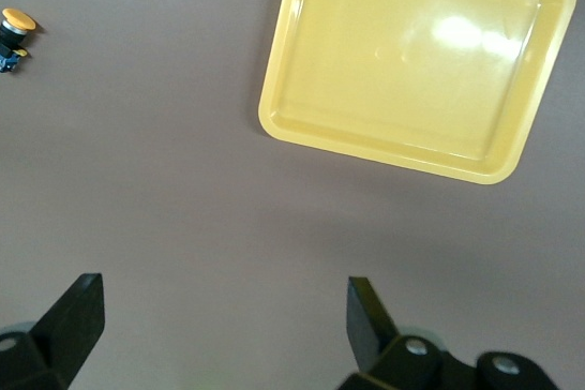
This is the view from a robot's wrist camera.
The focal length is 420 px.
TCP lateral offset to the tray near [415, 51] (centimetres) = right by 21.5
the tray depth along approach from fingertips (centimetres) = 37.4
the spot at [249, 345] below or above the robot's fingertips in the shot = below
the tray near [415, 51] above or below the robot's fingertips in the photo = above
